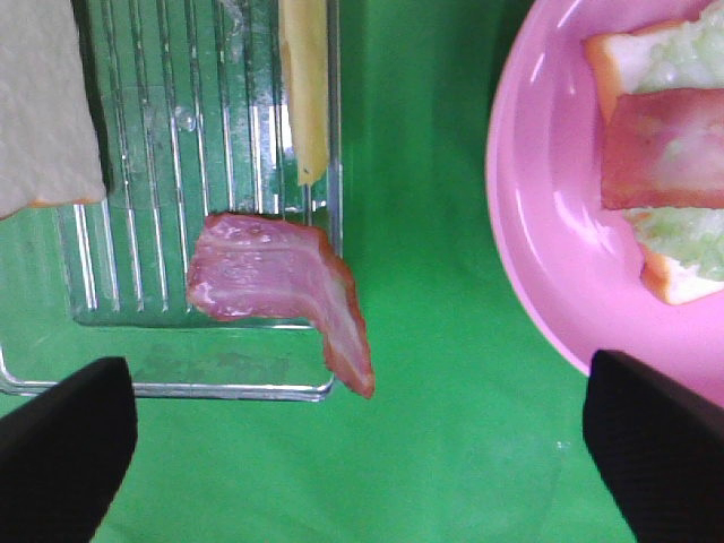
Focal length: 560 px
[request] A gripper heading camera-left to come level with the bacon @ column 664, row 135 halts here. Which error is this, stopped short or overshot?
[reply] Overshot.
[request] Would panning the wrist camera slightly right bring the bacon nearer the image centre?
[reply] Yes.
